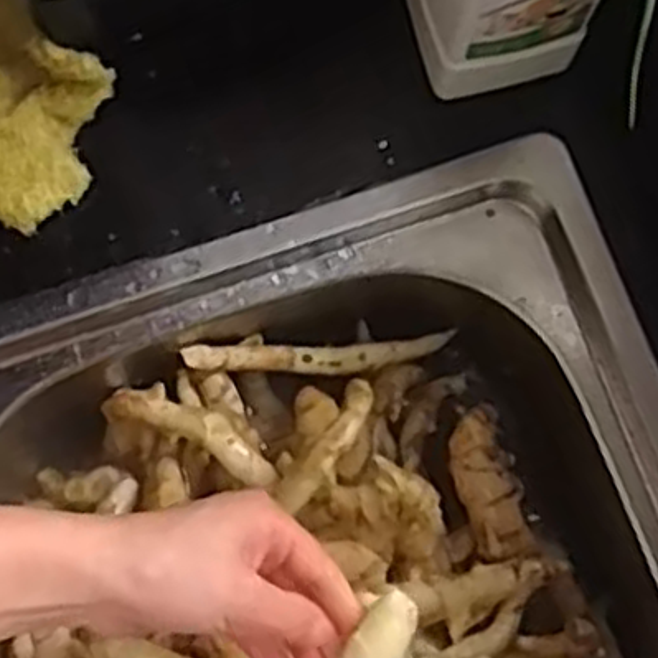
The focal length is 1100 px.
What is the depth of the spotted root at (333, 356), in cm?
63.7
